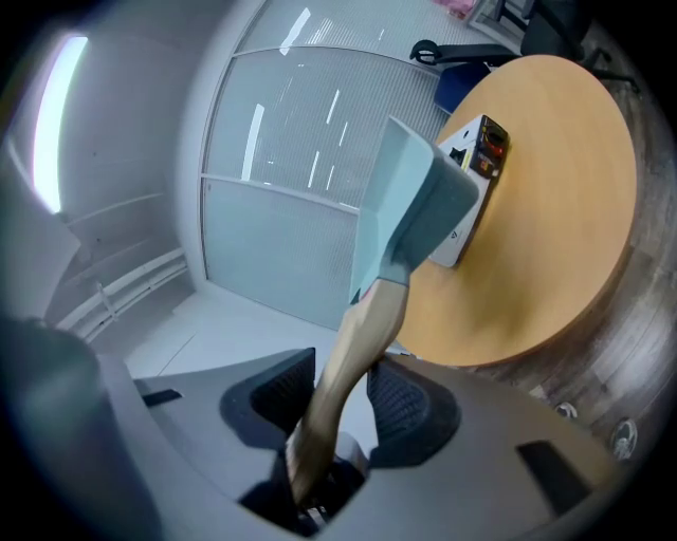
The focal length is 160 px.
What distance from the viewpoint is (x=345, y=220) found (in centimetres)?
103.9

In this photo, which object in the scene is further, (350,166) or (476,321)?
(350,166)

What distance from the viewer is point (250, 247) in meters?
1.225

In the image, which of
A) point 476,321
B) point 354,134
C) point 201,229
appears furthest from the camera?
point 201,229

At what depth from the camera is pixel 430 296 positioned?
1.219ft

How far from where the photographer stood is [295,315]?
1464mm

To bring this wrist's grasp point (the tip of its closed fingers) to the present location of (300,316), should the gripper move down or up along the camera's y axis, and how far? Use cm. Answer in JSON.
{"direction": "down", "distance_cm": 40.3}

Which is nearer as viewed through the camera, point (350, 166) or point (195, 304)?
point (350, 166)

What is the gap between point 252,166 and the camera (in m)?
0.947

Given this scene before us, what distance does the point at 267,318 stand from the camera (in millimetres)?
1487

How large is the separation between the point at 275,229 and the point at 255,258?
13.17 inches

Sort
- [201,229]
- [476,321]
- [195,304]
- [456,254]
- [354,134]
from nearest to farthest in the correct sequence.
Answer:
[476,321] < [456,254] < [354,134] < [201,229] < [195,304]

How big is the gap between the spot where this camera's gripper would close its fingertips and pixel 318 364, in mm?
1384

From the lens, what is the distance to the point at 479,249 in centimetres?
24.7

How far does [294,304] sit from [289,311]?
10.9 cm

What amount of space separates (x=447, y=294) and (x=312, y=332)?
4.454ft

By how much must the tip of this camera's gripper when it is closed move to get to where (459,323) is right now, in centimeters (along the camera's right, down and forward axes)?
(22.6, 4.8, 13.7)

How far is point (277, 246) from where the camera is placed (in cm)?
118.8

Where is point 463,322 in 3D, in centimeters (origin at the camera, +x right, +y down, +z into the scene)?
(22.0, 9.6, 23.4)

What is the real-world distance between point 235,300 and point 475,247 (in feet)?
6.186

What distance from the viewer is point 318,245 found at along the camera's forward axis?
1.139 m

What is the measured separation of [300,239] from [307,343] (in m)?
0.931

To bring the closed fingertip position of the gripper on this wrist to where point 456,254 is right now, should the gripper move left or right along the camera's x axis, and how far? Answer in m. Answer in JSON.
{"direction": "right", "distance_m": 0.243}

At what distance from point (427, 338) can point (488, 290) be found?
0.171 meters

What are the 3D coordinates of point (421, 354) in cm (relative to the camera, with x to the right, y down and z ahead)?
(18.5, 19.4, 31.3)

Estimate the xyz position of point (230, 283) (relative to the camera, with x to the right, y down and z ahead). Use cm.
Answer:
(-111.1, 15.3, 143.3)

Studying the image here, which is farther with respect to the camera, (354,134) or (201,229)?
(201,229)
